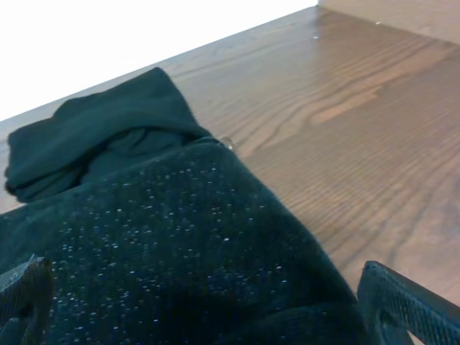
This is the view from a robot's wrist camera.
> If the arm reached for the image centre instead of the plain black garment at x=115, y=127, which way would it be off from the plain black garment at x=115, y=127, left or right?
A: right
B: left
A
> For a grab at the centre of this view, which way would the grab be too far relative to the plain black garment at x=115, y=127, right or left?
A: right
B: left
A
